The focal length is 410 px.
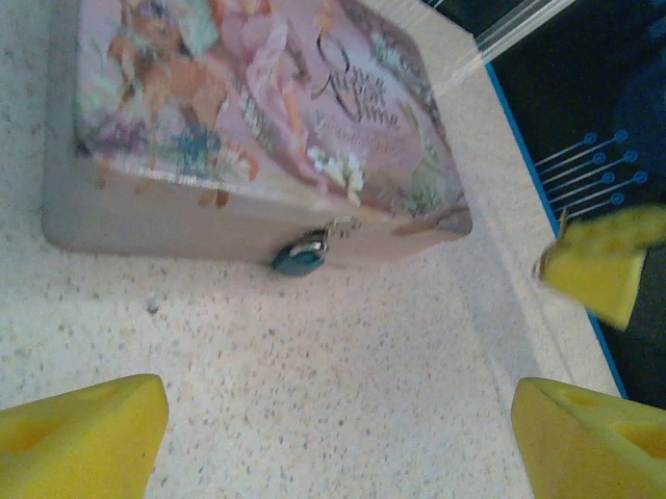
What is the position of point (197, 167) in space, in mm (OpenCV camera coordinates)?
(-51, -30, 151)

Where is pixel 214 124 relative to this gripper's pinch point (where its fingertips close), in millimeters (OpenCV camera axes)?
(-49, -85, 71)

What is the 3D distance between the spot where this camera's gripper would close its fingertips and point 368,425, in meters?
0.200

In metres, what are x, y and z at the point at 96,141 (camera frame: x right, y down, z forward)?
(-0.076, -0.034, 0.129)

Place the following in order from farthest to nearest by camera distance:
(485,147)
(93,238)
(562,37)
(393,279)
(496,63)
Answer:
(496,63) → (562,37) → (485,147) → (393,279) → (93,238)

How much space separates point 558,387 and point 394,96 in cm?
23.4

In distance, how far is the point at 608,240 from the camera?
0.187 meters

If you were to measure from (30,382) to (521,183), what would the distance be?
0.659 m

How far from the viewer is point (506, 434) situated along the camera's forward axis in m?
0.374

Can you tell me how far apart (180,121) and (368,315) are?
0.203 meters

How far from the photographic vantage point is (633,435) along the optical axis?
0.225 feet

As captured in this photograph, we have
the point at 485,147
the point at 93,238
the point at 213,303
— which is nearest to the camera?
the point at 93,238

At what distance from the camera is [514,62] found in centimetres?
77.1

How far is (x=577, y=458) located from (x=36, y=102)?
0.261 meters

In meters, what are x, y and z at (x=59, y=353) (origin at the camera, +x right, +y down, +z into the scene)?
(-0.119, 0.046, 0.175)

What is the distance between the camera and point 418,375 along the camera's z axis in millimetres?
322

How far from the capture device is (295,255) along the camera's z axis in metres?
0.230

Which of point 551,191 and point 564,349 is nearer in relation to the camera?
point 564,349

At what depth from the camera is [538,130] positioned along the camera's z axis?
74.1 cm

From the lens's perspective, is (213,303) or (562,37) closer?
(213,303)

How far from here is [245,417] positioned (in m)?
0.219

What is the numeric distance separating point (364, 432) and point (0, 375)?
20.1 cm

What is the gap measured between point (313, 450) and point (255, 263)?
118mm

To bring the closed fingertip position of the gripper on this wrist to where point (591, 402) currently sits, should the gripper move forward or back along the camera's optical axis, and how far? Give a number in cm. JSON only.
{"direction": "back", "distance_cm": 1.7}

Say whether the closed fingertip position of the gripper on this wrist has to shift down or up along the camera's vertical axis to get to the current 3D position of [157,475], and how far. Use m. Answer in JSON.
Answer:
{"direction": "down", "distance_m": 0.069}

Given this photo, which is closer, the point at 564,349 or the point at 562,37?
the point at 564,349

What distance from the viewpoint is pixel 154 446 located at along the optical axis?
0.089 meters
